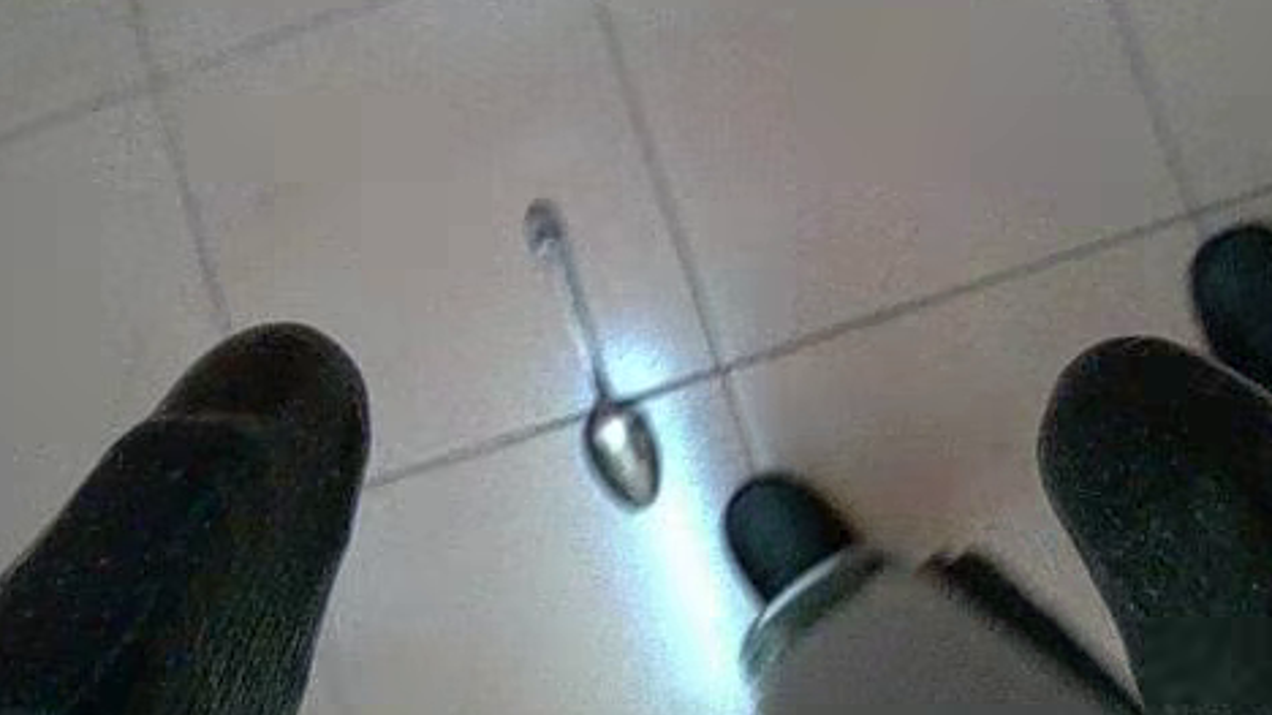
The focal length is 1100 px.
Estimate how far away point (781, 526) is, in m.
0.628
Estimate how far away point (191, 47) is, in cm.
69.5
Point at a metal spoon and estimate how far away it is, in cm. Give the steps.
Pixel: (618, 436)
Edges: (538, 200), (640, 507)
Span in pixels = √((640 − 538)² + (507 − 200)²) = 324 px
Physical span ≈ 19.7 cm
Distance from the camera = focal length × physical span / span in pixels = 1100 × 19.7 / 324 = 66.9 cm
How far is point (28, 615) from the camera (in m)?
0.061
